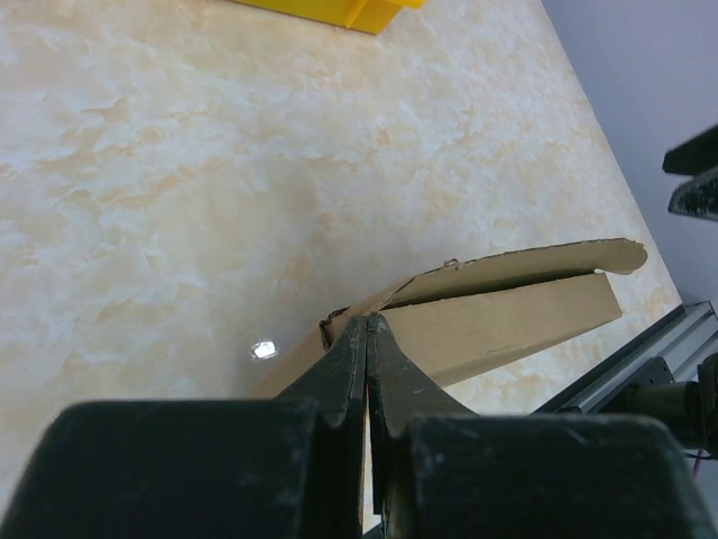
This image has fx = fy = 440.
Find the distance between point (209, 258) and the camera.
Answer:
Maybe 278 millimetres.
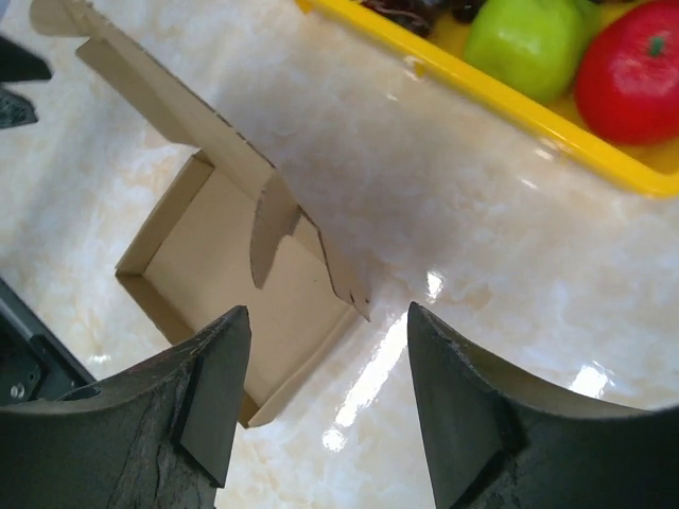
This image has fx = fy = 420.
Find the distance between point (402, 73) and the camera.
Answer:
Maybe 337 millimetres.
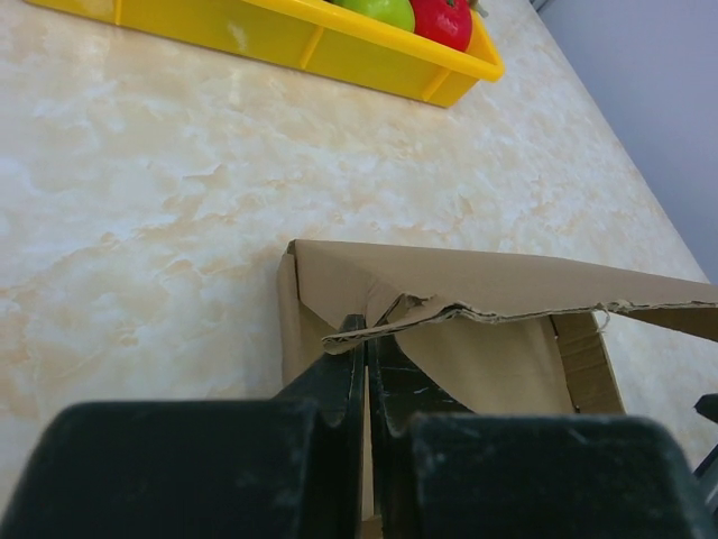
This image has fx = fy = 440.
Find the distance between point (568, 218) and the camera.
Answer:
Maybe 466 millimetres.
